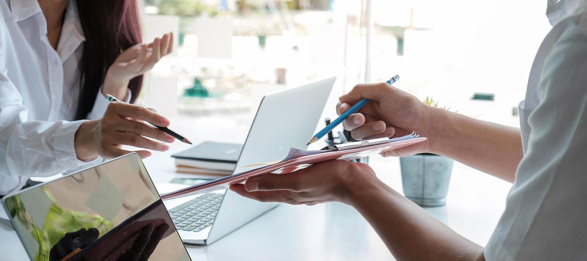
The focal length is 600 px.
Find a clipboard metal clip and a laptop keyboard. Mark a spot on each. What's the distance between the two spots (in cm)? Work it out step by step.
Clipboard metal clip: pixel (357, 144), depth ≈ 67.0 cm
Laptop keyboard: pixel (197, 212), depth ≈ 86.0 cm
Difference in the image plane ≈ 23.2 cm
Depth difference = 86.0 - 67.0 = 19.0 cm
Distance = sqrt(difference in the image plane^2 + depth difference^2) = sqrt(23.2^2 + 19.0^2) = 30.0 cm
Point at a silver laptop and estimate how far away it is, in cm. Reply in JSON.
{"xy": [257, 148], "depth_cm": 74.8}
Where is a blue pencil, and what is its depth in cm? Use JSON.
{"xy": [346, 114], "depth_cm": 84.1}
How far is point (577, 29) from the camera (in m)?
0.515
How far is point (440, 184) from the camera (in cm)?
94.8
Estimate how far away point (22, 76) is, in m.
1.118
